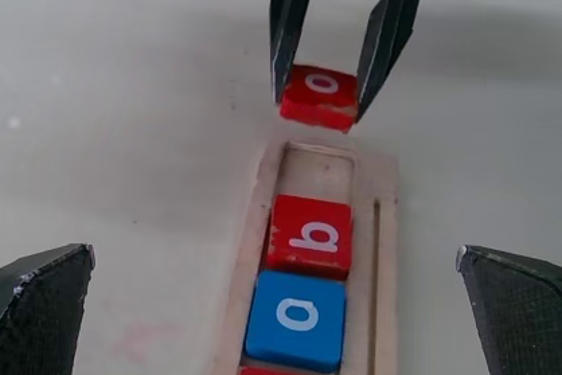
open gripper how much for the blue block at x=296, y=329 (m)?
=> roughly 0.031 m
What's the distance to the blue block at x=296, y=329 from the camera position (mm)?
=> roughly 177 mm
